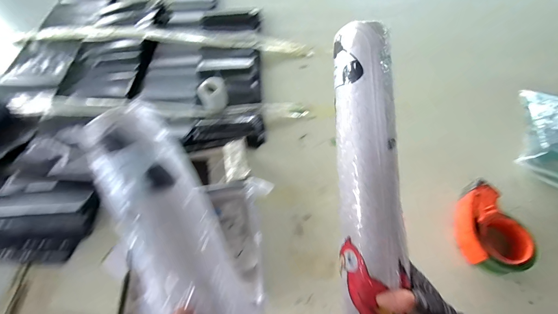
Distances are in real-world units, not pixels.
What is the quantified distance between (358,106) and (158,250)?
265mm

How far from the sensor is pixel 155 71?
76.9 centimetres

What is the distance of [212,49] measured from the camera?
802 millimetres

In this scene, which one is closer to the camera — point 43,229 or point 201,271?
point 201,271

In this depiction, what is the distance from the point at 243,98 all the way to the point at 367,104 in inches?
17.86

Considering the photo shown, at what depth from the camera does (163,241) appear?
0.249 m

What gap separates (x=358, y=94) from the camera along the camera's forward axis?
1.112 feet

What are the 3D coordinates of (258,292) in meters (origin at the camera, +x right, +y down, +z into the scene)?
(-0.034, 0.223, 0.460)

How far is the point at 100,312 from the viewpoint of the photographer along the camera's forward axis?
51.0cm

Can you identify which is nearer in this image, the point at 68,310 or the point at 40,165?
the point at 68,310

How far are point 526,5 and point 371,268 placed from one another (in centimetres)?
106.3

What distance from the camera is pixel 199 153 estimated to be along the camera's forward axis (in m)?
0.600

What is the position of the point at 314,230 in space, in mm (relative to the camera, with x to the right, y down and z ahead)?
(72, 149, 562)

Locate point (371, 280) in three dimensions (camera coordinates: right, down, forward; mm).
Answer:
(103, 136, 309)

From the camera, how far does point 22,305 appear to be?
508 millimetres

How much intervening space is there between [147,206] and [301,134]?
477mm

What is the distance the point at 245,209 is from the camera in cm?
56.2

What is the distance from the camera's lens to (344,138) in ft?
1.138

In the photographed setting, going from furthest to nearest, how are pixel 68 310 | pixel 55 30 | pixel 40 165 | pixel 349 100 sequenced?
pixel 55 30
pixel 40 165
pixel 68 310
pixel 349 100

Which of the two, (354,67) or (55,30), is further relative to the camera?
(55,30)

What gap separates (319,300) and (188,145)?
42.8 cm

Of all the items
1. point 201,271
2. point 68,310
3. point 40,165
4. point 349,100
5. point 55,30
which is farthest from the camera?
point 55,30

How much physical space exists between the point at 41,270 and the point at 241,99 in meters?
0.548
